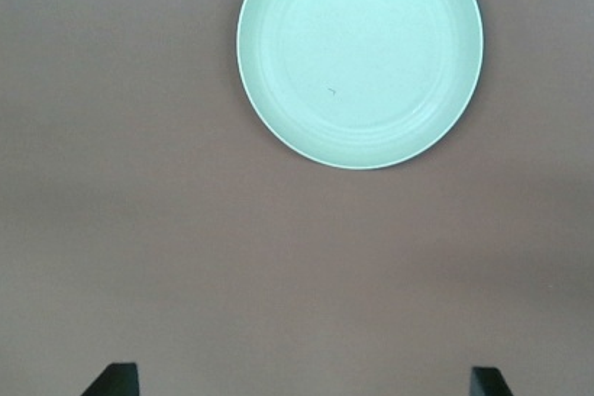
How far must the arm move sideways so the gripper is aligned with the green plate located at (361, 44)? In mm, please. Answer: right 28
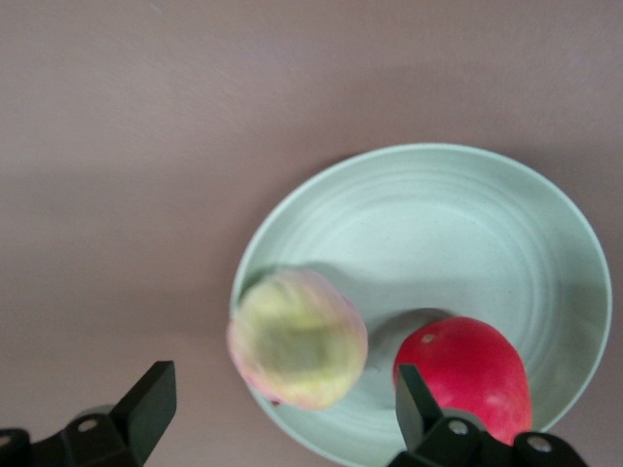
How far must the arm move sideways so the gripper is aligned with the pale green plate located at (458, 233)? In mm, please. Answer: right 103
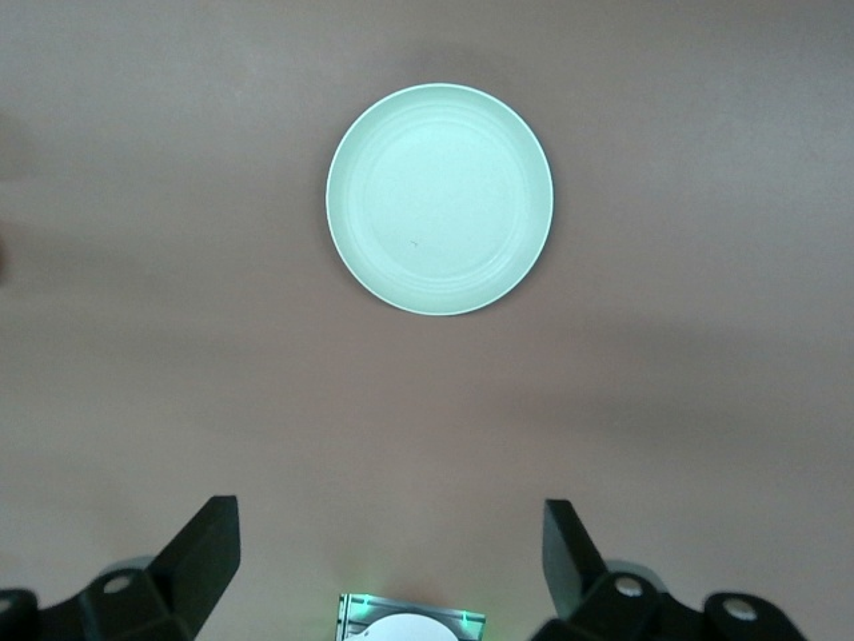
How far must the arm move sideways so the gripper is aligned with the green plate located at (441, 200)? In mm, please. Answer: right 25
